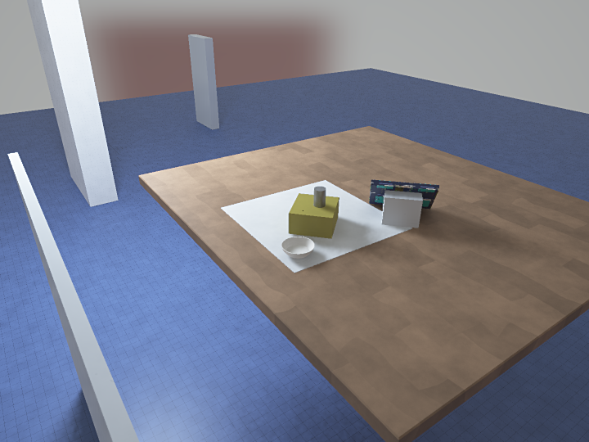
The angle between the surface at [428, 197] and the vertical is 43 degrees.
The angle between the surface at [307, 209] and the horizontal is 0 degrees.
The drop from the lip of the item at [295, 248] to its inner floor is 0.015 meters.
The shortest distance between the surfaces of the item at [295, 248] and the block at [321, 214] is 0.037 meters.
